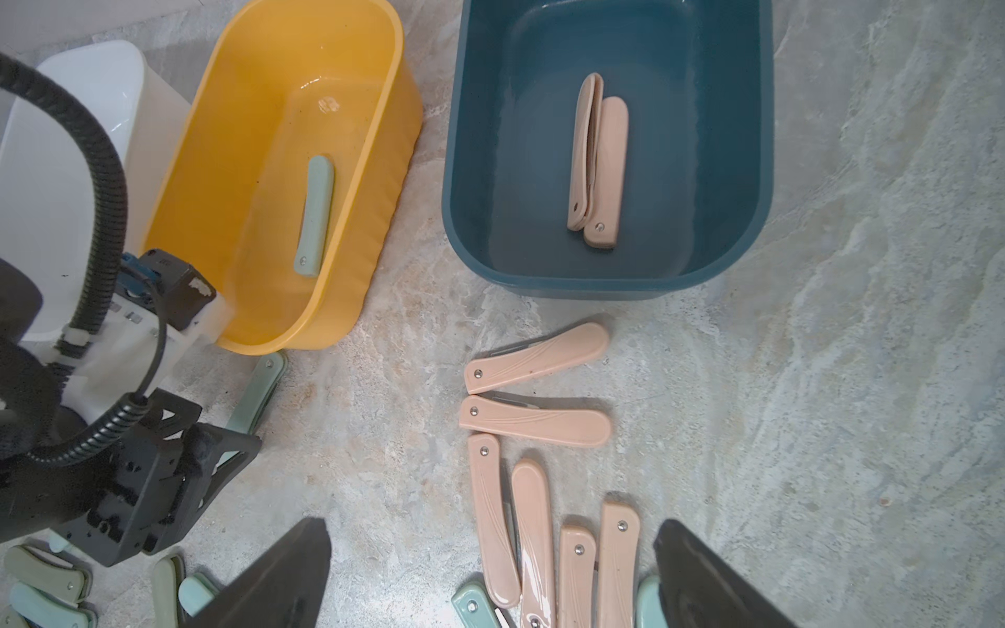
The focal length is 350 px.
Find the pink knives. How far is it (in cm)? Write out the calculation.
Location: (535, 424)
Edges: (460, 410), (612, 432)
Size in the image = √((612 - 460)² + (432 - 410)²) = 154 px
Real size ≈ 10.0 cm
Depth = focal length · real size / size in the image = 350 · 10.0 / 154 = 22.7 cm
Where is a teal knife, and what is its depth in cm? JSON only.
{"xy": [259, 387], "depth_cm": 29.3}
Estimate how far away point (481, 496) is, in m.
0.23
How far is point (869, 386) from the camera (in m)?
0.20
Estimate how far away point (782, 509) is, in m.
0.20
